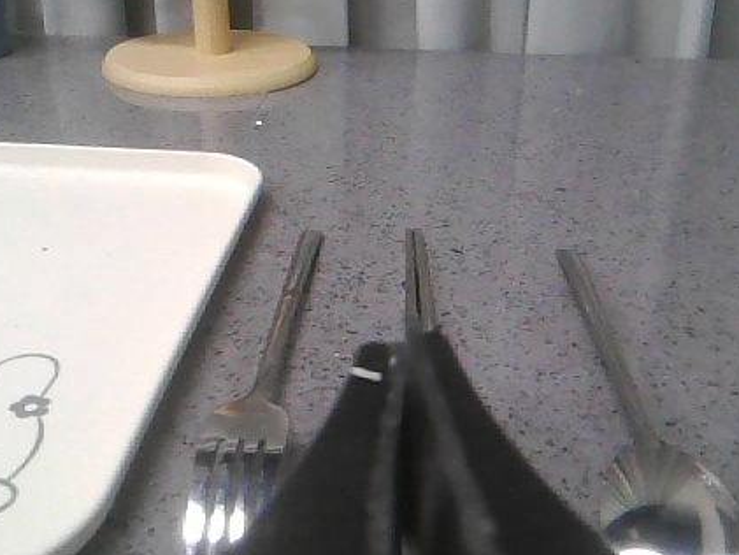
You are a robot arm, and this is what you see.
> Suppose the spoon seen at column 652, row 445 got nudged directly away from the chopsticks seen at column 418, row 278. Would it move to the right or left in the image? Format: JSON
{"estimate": "right"}
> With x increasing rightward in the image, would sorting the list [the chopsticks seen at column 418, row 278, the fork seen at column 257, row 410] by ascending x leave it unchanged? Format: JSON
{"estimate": "no"}
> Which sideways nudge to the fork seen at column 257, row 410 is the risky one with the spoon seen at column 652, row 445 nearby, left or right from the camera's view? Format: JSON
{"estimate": "right"}
